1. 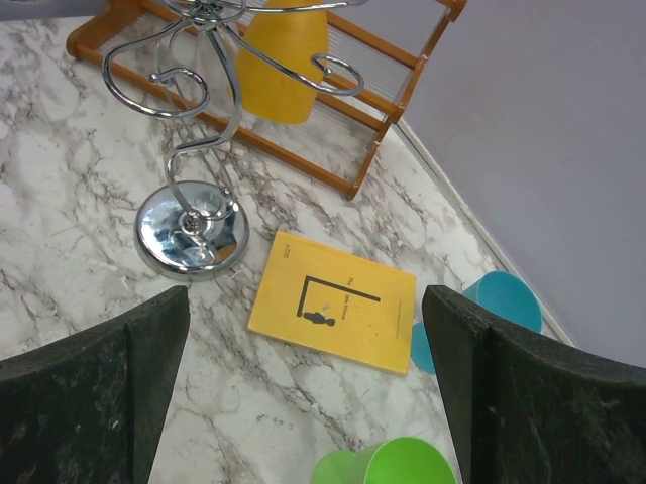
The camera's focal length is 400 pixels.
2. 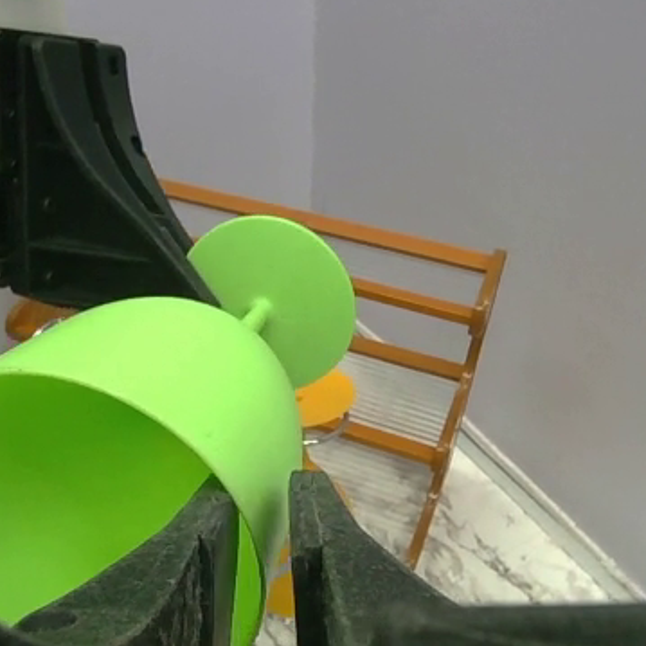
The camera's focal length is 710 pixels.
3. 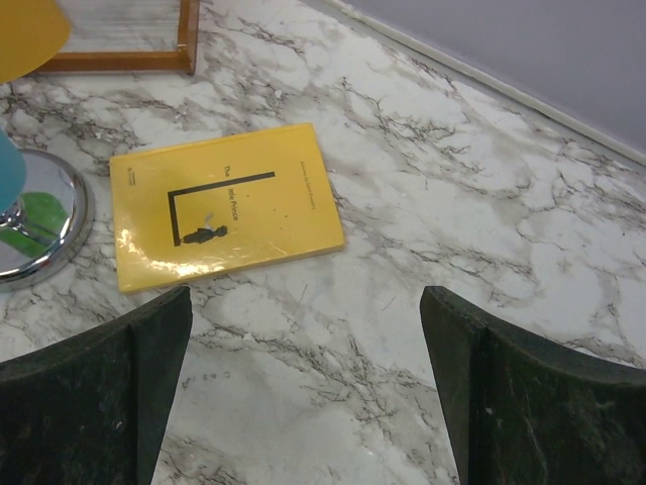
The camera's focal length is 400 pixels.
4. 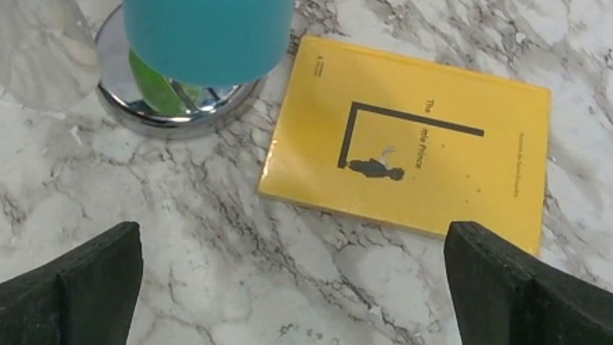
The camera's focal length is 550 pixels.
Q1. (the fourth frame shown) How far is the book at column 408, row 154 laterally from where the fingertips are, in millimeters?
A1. With respect to the gripper tips, the lateral displacement of the book at column 408, row 154 is 80 mm right.

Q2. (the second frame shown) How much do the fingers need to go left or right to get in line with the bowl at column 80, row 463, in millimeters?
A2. The left/right gap between the gripper fingers and the bowl at column 80, row 463 measures 52 mm left.

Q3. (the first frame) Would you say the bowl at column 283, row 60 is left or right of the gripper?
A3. To center on the bowl at column 283, row 60, the arm must translate left.

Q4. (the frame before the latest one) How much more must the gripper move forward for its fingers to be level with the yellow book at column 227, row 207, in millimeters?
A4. The remaining forward travel before the fingers are even with the yellow book at column 227, row 207 is 200 mm.

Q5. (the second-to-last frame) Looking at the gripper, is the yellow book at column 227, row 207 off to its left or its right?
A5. Measured against the claw, the yellow book at column 227, row 207 lies left.

